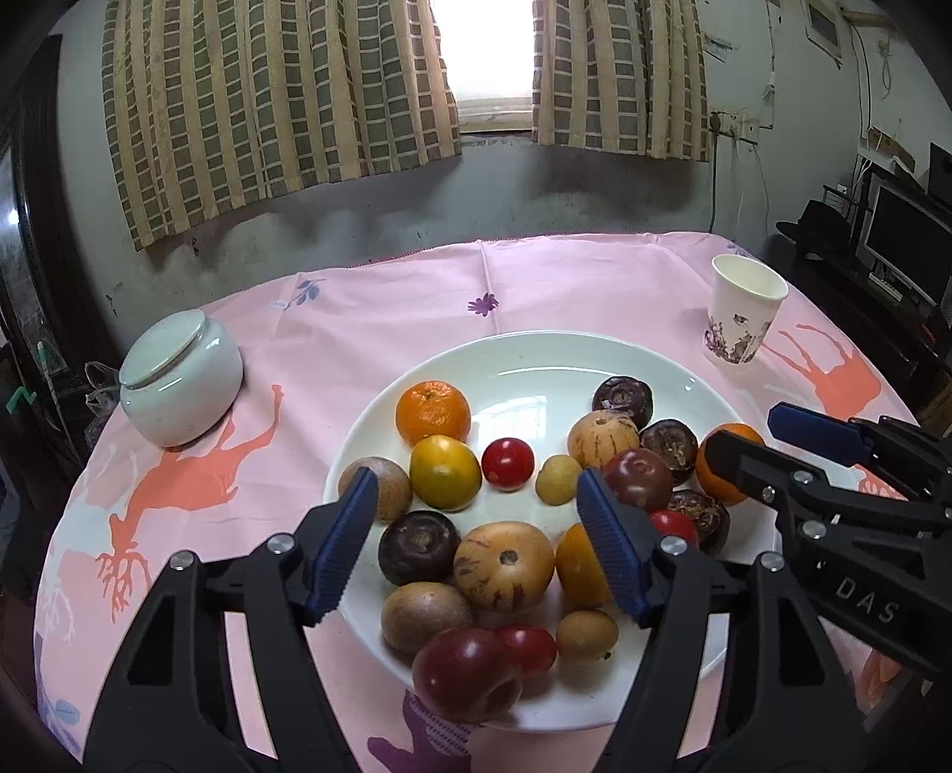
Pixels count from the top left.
Prompt: If a line-scan sensor read this frame column by column starting from the right edge, which would it capture first, the paper cup or the red tomato at pixel (507, 460)?
Response: the paper cup

Prompt: If the red tomato at pixel (507, 460) rolls and bumps the paper cup, does the paper cup get pushed left or right as the camera sees it?
Response: right

